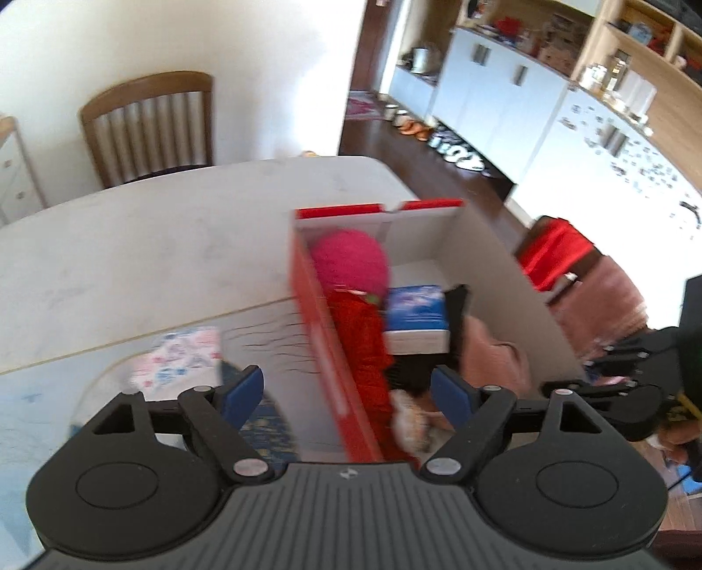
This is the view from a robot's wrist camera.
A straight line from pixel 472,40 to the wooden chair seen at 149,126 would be 210.6 centimetres long.
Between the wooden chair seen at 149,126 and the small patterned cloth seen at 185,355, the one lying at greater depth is the wooden chair.
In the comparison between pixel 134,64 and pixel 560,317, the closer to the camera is pixel 560,317.
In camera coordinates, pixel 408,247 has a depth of 40.7 centimetres.
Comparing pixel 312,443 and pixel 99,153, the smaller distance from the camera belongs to pixel 312,443.
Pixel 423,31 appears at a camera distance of 219.2 centimetres.
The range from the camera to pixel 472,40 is 166.3 centimetres.
